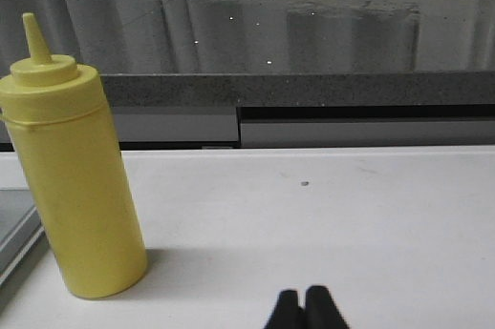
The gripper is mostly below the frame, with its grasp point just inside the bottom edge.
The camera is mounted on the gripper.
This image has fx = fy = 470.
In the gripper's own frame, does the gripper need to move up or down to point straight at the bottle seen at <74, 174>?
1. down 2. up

1

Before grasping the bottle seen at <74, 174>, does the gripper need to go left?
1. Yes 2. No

1

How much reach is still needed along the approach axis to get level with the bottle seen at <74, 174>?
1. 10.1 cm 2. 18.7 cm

2

